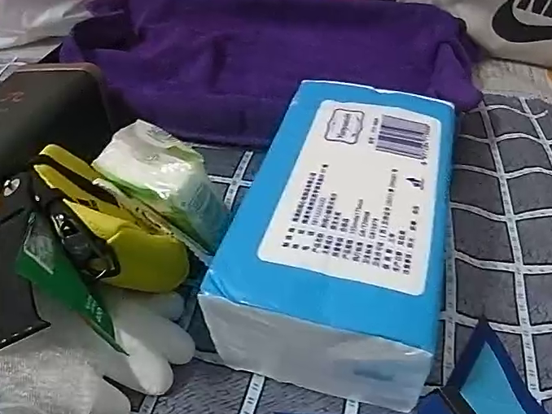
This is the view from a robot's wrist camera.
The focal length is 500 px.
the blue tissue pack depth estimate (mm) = 176
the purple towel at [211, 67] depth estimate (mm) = 395
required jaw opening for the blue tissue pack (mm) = 86
